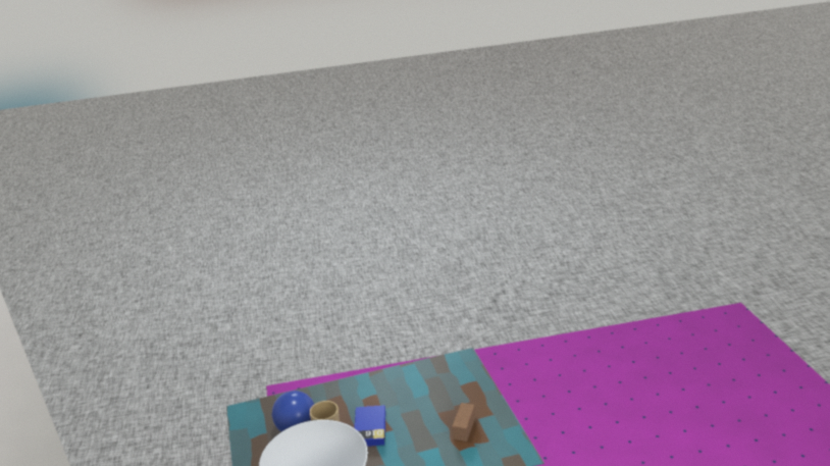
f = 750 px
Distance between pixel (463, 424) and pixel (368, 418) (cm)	15 cm
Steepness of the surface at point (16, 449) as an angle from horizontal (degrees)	90 deg
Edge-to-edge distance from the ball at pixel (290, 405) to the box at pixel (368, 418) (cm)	6 cm
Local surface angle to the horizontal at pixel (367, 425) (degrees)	0 deg
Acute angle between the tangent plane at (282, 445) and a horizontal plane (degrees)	69 deg
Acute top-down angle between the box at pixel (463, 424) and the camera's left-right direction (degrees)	73 deg
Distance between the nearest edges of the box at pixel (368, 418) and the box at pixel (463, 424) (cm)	10 cm
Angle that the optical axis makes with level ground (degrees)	28 deg
